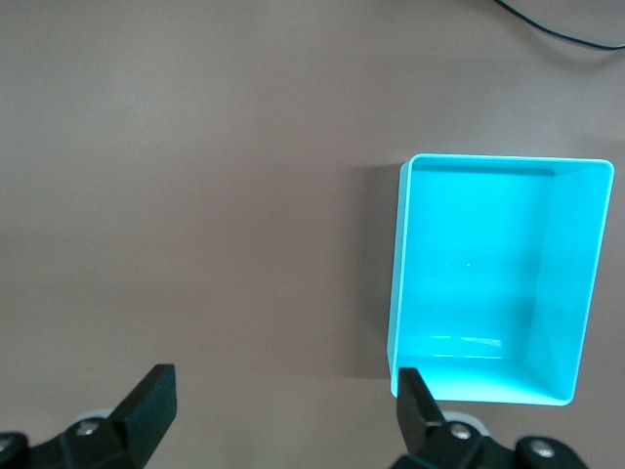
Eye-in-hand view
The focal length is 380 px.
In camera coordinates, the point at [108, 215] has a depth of fifty-seven centimetres.
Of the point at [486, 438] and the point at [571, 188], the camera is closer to the point at [486, 438].
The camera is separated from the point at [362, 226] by fifty-six centimetres.
